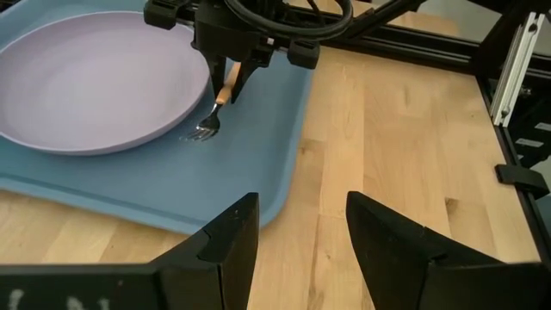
1. Compute the distance from the fingertips to the orange-handled fork near <216, 107>. (in metres) Just the number.
0.244
